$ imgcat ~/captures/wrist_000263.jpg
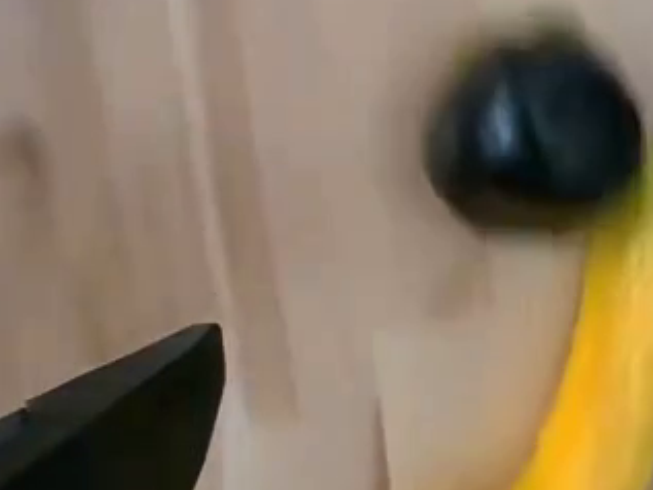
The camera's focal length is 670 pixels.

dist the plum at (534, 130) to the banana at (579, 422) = 11.0 centimetres
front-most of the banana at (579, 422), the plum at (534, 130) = the plum
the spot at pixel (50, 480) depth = 6.8 centimetres
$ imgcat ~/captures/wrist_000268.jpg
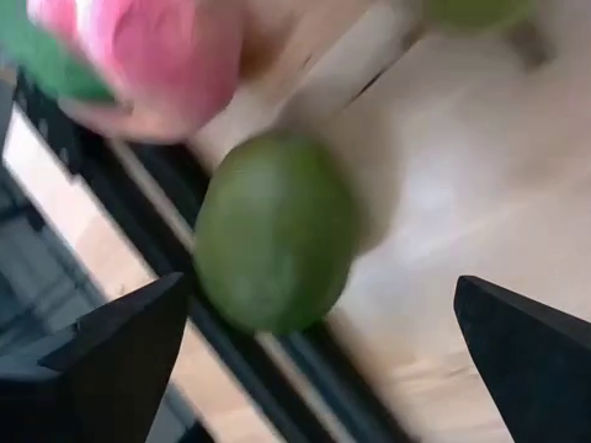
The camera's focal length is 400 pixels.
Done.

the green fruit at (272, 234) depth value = 14.9 centimetres
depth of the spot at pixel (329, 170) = 15.5 centimetres
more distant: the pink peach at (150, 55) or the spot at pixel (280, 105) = the spot at pixel (280, 105)
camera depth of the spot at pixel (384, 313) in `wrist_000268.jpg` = 19.1 centimetres
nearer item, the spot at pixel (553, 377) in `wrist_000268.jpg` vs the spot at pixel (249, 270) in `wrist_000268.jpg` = the spot at pixel (553, 377) in `wrist_000268.jpg`
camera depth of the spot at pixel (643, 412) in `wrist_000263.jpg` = 21.8 centimetres
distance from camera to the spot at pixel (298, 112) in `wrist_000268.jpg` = 17.2 centimetres
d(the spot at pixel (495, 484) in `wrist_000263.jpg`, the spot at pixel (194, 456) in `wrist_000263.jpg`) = 18.9 centimetres
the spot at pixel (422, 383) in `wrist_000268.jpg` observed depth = 19.6 centimetres
